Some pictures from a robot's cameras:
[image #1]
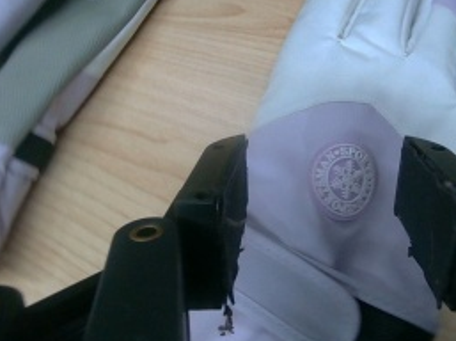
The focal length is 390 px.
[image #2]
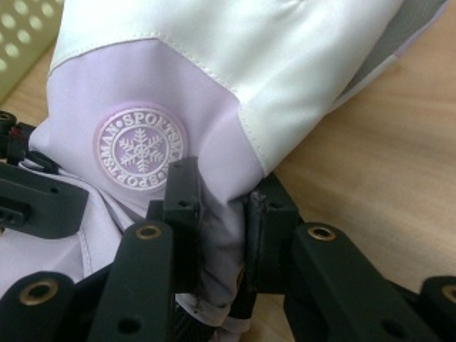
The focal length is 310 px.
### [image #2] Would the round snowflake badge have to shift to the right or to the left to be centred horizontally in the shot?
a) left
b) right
b)

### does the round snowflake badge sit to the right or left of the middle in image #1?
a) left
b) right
b)

